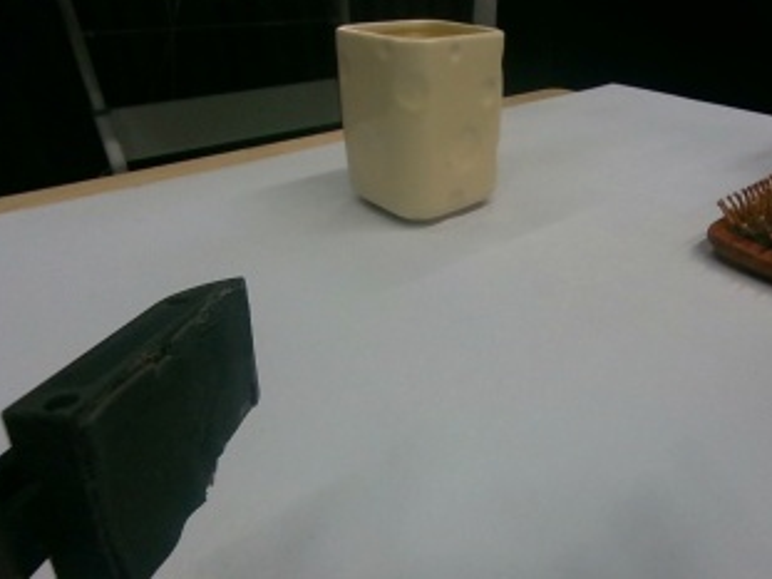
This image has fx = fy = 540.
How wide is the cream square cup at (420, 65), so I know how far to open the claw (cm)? 9.9cm
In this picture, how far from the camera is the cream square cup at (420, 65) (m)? 0.291m
